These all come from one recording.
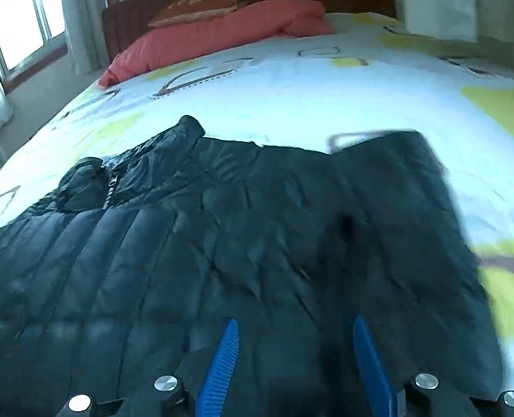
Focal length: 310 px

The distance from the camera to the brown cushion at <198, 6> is 0.98 meters.
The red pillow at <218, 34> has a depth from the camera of 0.94 meters.
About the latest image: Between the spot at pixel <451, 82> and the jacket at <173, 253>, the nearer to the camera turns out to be the jacket at <173, 253>.
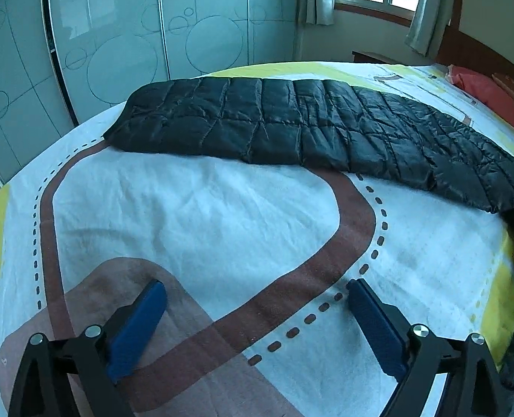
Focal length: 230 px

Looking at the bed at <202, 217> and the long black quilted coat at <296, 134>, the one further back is the long black quilted coat.
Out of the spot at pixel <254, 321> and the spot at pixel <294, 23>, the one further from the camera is the spot at pixel <294, 23>.
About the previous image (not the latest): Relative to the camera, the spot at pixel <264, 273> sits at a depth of 0.16 meters.
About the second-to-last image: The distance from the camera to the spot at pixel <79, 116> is 0.77 meters.
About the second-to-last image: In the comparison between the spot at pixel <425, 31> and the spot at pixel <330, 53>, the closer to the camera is the spot at pixel <425, 31>.
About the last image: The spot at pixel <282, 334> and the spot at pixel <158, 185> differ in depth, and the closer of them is the spot at pixel <282, 334>.
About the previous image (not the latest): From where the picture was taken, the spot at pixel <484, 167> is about 0.23 meters away.
